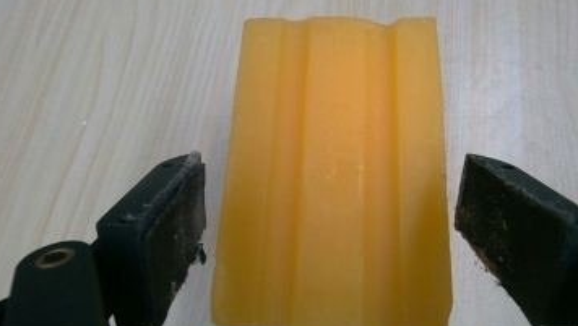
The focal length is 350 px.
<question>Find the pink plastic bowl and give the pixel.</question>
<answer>Pink plastic bowl not visible.</answer>
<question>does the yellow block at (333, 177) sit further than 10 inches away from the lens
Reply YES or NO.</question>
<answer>NO.</answer>
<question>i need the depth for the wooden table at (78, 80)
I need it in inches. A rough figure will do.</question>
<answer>About 9 inches.</answer>
